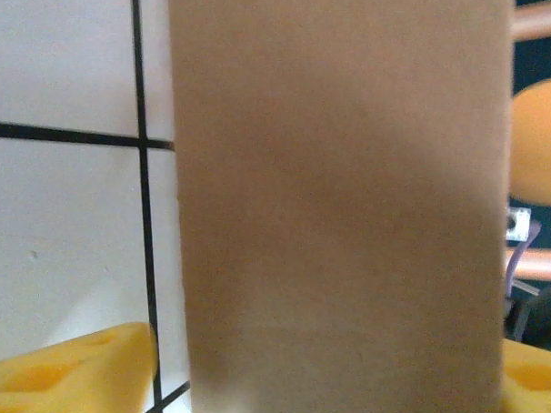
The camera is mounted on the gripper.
is the surface at column 539, row 127 more distant from the lens than the surface at column 537, row 344
Yes

Distance from the surface at column 40, row 68 to the surface at column 26, row 4? Tell me briefly.
They're about 1.6 cm apart.

does the surface at column 24, row 100 sit further than 6 cm away from the lens
Yes

How far away from the viewer does the surface at column 40, row 68 sit? Tell me briefly.
About 9.8 cm from the camera.

please estimate depth for the surface at column 134, row 229
Tell me briefly.
12.6 cm or so.

